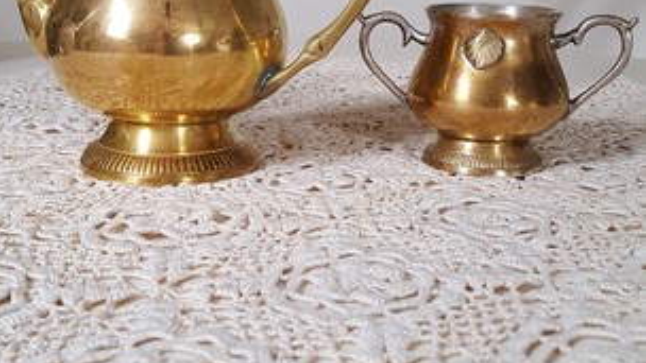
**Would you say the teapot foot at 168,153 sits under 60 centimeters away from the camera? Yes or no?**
No

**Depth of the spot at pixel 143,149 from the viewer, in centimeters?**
74.9 centimeters

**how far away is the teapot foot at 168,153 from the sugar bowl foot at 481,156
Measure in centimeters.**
15.4 centimeters

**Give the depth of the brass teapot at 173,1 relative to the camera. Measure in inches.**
28.5 inches

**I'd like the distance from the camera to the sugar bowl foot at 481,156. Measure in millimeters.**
761 millimeters

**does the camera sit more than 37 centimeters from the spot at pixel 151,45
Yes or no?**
Yes

